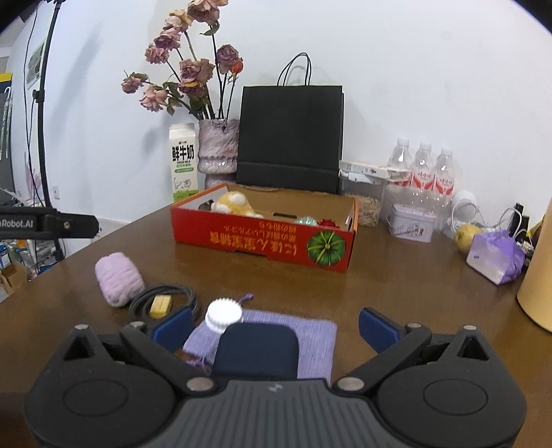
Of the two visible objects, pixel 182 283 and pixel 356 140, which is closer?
pixel 182 283

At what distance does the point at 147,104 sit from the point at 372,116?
56.1 centimetres

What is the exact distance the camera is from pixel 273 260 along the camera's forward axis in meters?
0.412

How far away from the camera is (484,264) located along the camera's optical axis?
37.7 cm

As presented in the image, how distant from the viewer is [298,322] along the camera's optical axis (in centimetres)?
27.3

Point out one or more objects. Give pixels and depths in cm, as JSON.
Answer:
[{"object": "dark blue white-capped bottle", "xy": [256, 344], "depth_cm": 21.0}, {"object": "red cardboard box", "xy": [261, 237], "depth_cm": 40.2}]

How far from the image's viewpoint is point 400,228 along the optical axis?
1.719 ft

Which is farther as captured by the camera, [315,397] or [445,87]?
[445,87]

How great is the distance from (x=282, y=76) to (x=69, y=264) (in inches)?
26.70

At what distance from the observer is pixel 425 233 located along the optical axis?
1.676ft

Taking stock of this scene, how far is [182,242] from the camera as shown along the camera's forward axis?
1.509 feet

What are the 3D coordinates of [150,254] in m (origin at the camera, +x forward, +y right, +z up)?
(0.413, -0.223, -0.011)

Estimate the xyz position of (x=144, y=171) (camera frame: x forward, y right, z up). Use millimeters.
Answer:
(844, -505, 290)

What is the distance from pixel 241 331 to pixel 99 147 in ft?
3.677

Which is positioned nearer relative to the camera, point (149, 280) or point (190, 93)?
point (149, 280)

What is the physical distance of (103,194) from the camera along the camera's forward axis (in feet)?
3.164

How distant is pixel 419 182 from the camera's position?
0.545 meters

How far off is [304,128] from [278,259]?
316mm
